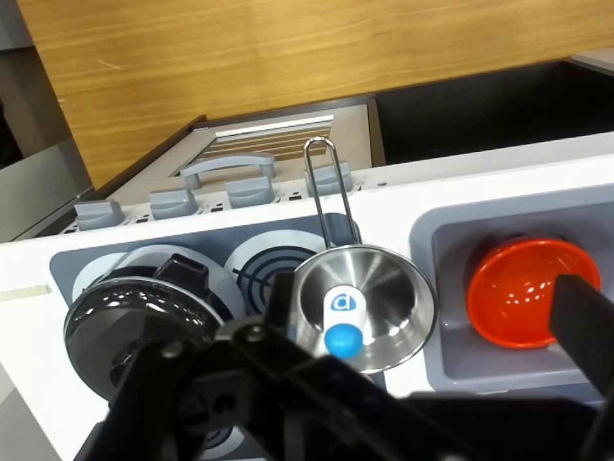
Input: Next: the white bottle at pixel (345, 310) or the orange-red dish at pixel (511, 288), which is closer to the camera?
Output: the white bottle
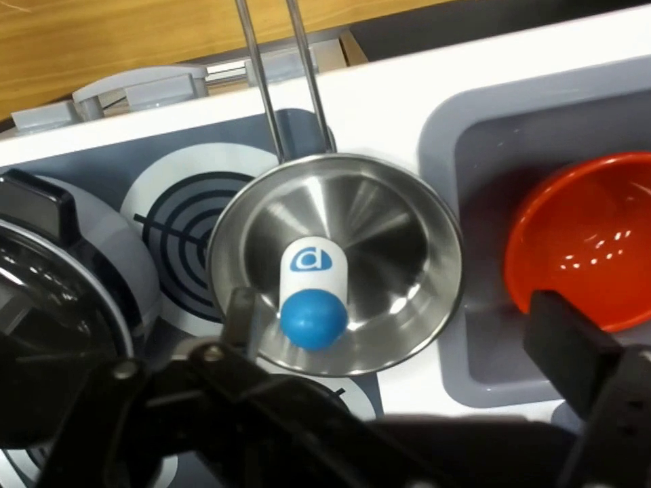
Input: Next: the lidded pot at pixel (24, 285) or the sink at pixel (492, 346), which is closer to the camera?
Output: the lidded pot
